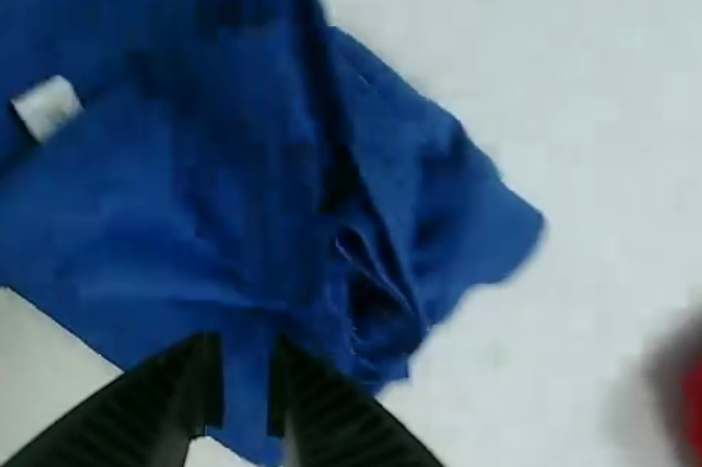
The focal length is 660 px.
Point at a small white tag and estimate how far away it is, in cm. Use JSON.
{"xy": [47, 107], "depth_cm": 20.0}
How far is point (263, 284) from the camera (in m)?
0.207
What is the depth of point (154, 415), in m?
0.105
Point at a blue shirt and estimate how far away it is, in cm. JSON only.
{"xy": [170, 173], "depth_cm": 20.3}
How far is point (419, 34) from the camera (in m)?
0.206
